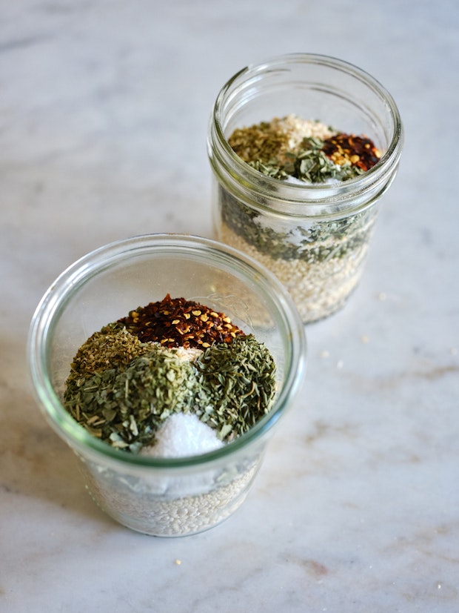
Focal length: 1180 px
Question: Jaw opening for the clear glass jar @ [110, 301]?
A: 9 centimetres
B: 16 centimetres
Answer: A

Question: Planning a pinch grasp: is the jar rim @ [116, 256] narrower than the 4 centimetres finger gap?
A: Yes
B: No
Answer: B

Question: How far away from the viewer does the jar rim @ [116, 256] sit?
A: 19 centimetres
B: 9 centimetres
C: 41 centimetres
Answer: C

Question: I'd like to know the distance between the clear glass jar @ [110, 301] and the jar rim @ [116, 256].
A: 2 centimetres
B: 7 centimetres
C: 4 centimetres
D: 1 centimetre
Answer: A

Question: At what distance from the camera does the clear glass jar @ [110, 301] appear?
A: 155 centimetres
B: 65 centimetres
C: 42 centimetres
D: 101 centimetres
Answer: C

